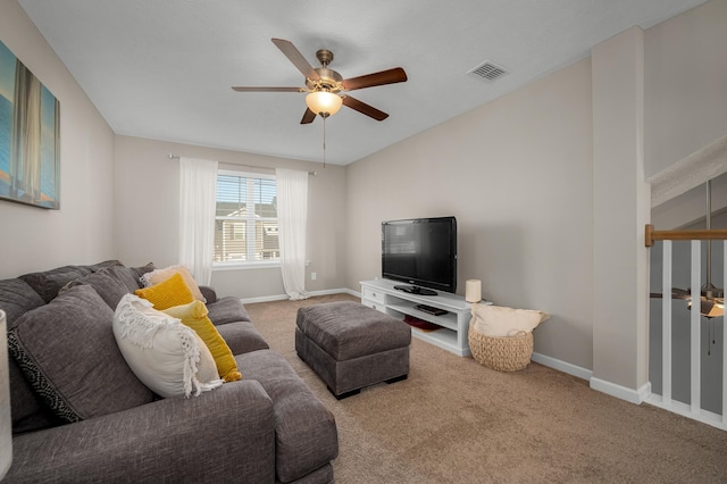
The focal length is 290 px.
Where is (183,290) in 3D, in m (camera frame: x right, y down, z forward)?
(-1.26, 0.34, 2.05)

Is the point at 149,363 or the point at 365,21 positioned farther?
the point at 365,21

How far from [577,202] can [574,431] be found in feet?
5.26

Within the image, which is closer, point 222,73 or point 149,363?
point 149,363

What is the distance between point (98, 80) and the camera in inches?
99.3

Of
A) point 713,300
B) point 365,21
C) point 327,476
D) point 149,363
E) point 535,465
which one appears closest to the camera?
point 149,363

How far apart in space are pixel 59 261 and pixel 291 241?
9.82 feet

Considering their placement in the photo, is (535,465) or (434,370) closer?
(535,465)

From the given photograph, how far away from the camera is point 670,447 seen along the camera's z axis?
1.55m

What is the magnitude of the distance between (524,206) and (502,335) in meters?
1.17

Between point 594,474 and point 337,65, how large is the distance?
2.96 m

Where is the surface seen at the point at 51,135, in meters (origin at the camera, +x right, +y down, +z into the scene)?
(-2.10, -0.71, 1.96)

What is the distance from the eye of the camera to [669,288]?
196 cm

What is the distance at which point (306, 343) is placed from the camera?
2.46 metres

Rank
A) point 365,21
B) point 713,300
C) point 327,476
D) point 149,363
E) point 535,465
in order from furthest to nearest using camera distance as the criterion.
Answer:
1. point 713,300
2. point 365,21
3. point 535,465
4. point 327,476
5. point 149,363

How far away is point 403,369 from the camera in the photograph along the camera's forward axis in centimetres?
224

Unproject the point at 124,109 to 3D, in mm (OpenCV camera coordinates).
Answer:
(-2547, -1410, 3109)

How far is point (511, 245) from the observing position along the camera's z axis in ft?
9.07

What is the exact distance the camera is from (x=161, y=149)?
4113 millimetres

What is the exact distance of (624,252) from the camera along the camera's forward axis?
199 cm

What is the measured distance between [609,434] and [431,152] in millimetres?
3022

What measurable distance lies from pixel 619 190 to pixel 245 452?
103 inches

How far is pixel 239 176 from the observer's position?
4695 mm
